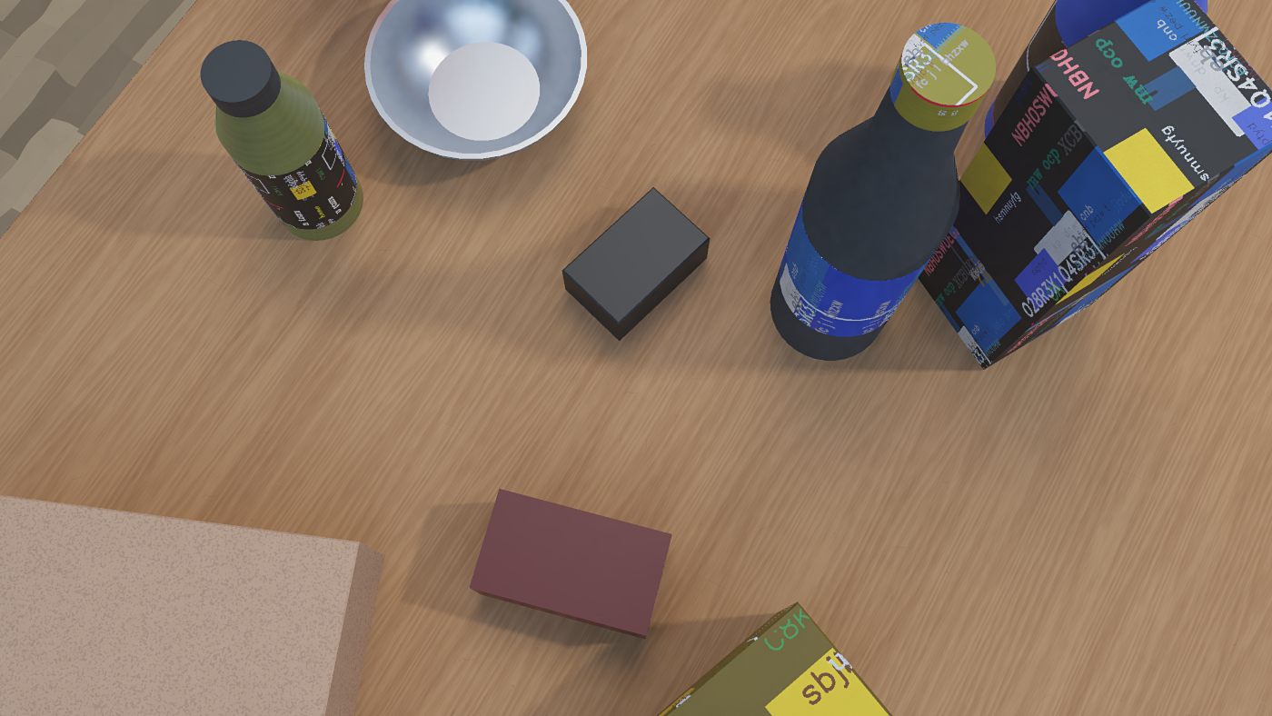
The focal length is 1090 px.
Estimate the true distance between the block at pixel column 571, row 563 and the bottle at pixel column 281, row 142.
Around 23.0 cm
What is the distance between the camera and the bowl at pixel column 475, row 73?
Around 60.5 cm
Which is the closer of the two, the spot at column 673, row 260 or the box at pixel column 1096, row 172?
The box at pixel column 1096, row 172
